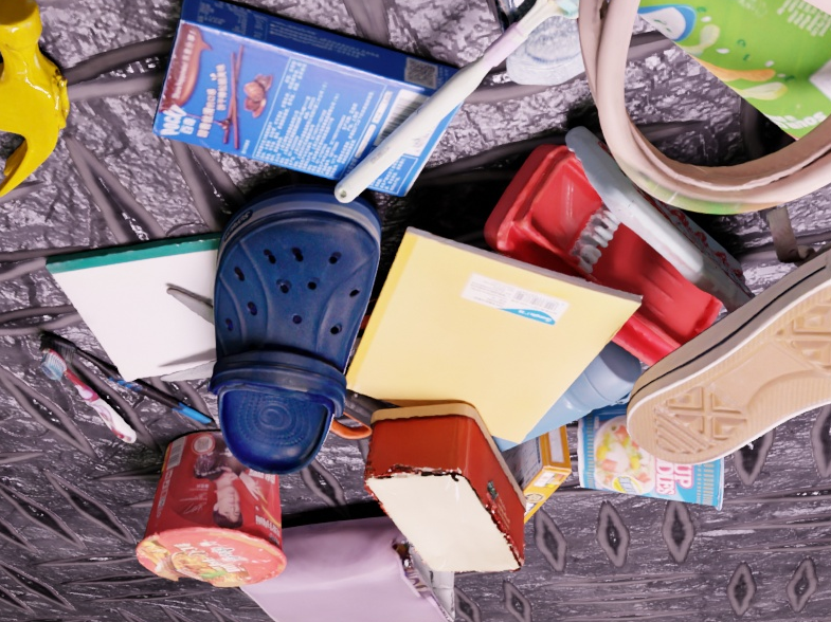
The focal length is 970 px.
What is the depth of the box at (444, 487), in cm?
76.0
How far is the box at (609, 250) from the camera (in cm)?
59.3
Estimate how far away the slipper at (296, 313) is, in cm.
66.0
